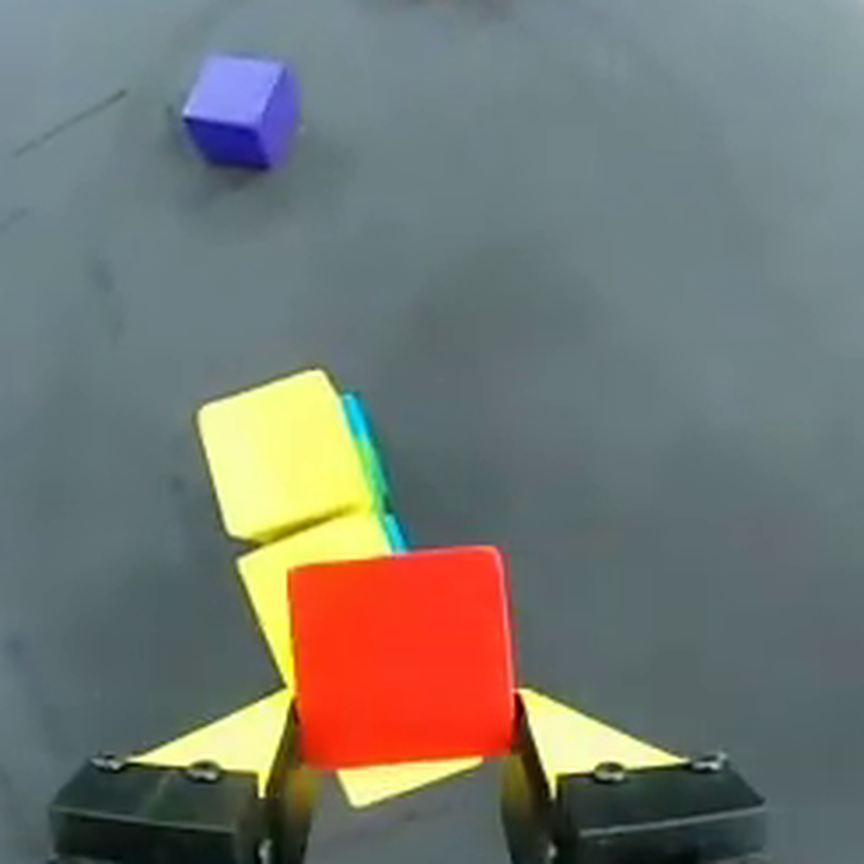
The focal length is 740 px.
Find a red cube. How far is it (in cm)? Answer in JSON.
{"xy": [397, 634], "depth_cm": 10.5}
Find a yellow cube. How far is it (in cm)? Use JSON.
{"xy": [281, 449], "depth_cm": 15.7}
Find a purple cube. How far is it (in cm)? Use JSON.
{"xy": [243, 110], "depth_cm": 23.8}
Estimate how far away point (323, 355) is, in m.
0.252
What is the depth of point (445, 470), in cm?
24.3
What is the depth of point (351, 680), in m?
0.104
